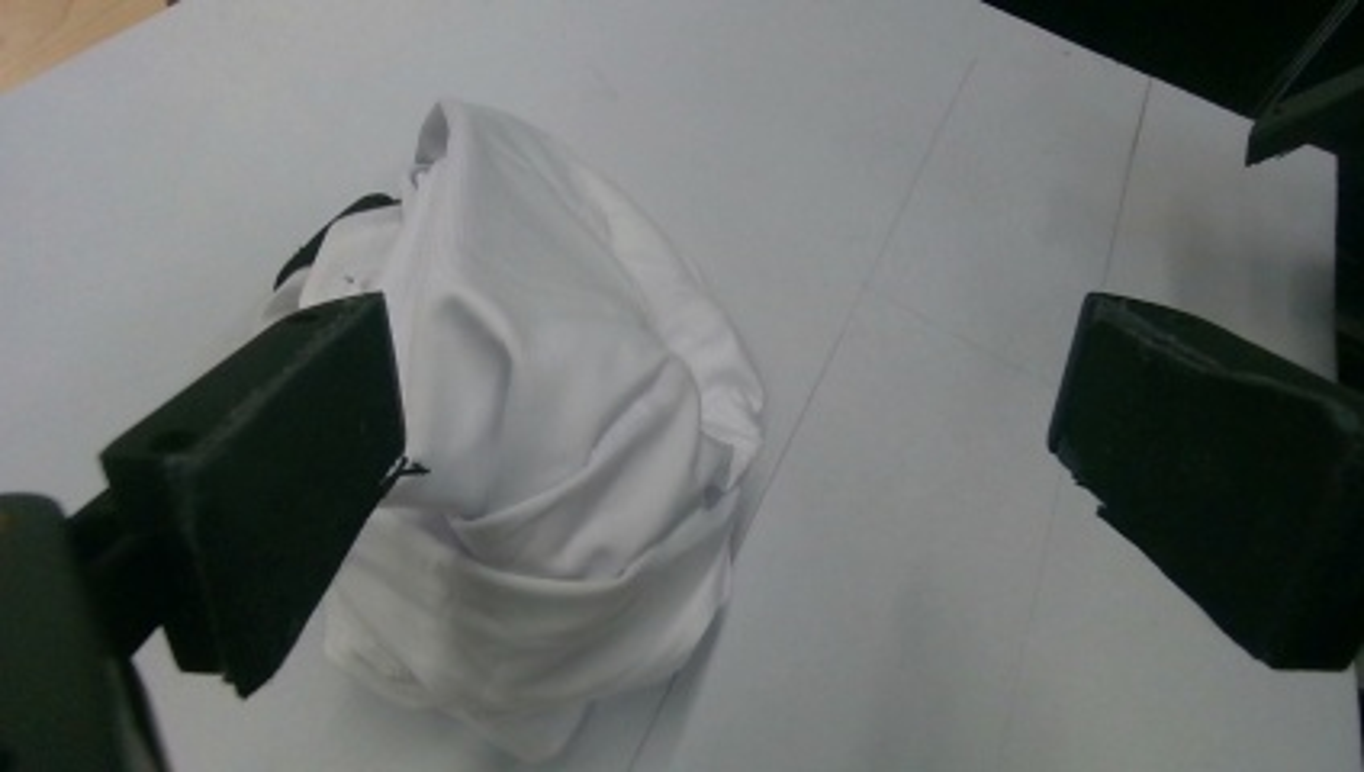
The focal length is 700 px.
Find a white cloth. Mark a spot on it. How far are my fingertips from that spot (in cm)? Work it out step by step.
Where the fingertips would meet: pixel (713, 356), depth ≈ 10.8 cm
White cloth: pixel (529, 596), depth ≈ 12.6 cm
Forward = object depth - fingertip depth = 12.6 - 10.8 = 1.8 cm
Right of the fingertips ≈ -3.2 cm
Down from the fingertips ≈ 4.3 cm
Straight-line distance = √(forward² + right² + down²) = √(1.8² + (-3.2)² + 4.3²) = 5.7 cm
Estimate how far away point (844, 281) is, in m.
0.276
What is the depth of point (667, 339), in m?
0.202
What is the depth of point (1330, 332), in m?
0.316
